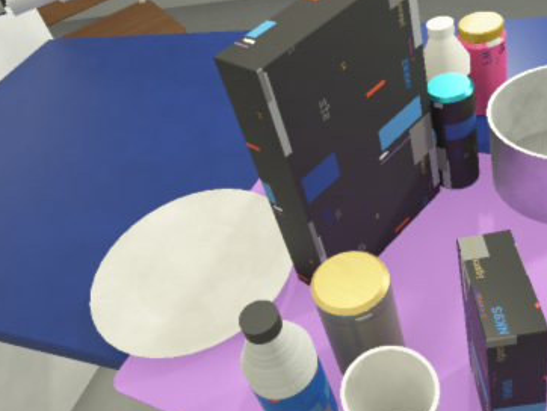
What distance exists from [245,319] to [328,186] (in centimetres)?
16.6

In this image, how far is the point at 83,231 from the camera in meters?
0.838

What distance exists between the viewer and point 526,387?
0.404 metres

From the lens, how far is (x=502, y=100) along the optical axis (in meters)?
0.669

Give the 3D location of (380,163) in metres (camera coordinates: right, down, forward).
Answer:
(0.108, -0.042, 0.595)

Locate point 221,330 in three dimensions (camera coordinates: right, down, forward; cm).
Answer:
(-5.3, 12.9, 63.0)

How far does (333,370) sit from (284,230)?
0.143 meters

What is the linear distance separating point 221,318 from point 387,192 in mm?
221

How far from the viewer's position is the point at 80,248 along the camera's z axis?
2.670ft

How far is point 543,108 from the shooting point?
69.9 centimetres

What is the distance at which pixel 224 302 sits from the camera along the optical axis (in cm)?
66.8

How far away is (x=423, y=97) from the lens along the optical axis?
605 millimetres

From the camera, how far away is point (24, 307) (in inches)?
29.97

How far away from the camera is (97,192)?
897 mm

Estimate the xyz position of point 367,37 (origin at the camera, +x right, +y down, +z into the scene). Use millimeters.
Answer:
(83, -147, 512)
